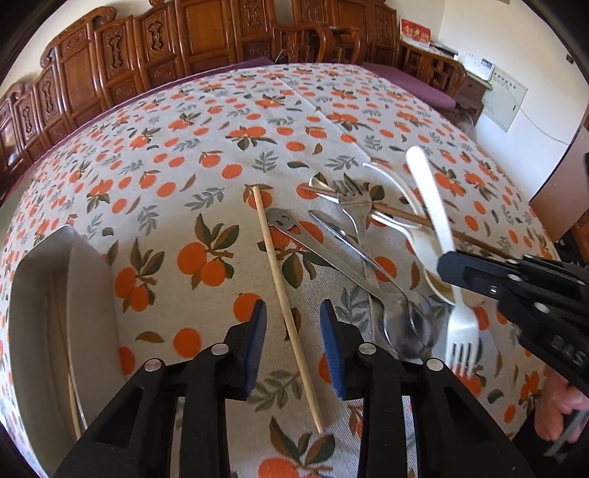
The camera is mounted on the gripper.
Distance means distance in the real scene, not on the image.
Let me check the distance from the spot at pixel 150,279 to the spot at pixel 300,61.
approx. 91.6 cm
Work out how far the spot at pixel 281,186 is from the camera's viewpoint.
approx. 20.0 cm
I'd like to know how much farther the spot at pixel 441,143 is than the spot at pixel 124,327 from where the camera is.
approx. 14.5 cm
depth check: the spot at pixel 300,61 vs the spot at pixel 201,256, which is farther
the spot at pixel 300,61
I want to know how far the spot at pixel 150,279 is from the camera.
approx. 15.0 cm
How far apart, point to point, are the spot at pixel 124,327 and the spot at pixel 201,256?
approx. 8.6 cm
